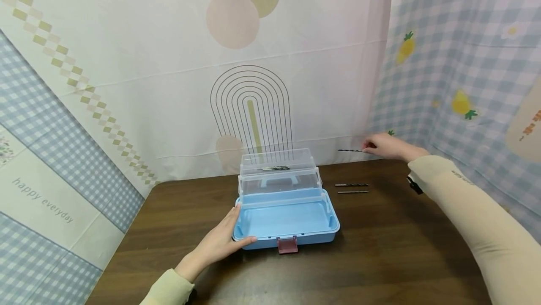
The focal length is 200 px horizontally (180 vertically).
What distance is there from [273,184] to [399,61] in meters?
0.556

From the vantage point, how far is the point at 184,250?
55.7 centimetres

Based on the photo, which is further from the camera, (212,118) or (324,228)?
(212,118)

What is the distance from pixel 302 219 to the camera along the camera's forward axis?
0.600 m

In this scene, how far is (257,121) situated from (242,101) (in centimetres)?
8.7

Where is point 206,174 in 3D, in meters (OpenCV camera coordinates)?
(-0.243, 0.092, 0.786)

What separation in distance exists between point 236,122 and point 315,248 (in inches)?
18.43

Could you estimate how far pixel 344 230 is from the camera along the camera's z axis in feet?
1.853

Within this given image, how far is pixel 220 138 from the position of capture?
2.288 ft

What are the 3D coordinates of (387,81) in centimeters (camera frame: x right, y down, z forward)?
(35.1, -23.3, 59.6)

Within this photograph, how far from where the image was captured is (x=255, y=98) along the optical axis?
2.046 ft

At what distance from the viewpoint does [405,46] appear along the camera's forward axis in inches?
21.07

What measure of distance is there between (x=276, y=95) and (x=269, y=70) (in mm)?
84

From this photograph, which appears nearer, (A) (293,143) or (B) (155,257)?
(B) (155,257)

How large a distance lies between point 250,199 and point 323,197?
216mm

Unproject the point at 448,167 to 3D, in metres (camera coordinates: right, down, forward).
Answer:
(0.327, 0.029, 0.367)

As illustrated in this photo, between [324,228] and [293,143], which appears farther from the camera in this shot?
[293,143]

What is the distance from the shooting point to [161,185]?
0.795 meters

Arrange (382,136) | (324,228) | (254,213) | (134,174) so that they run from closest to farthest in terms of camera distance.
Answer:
(382,136) < (324,228) < (254,213) < (134,174)

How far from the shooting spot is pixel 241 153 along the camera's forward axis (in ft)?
2.419

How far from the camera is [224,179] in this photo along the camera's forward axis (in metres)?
0.780

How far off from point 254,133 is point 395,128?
48.1 centimetres

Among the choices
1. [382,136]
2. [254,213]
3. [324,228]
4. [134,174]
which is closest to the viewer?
[382,136]
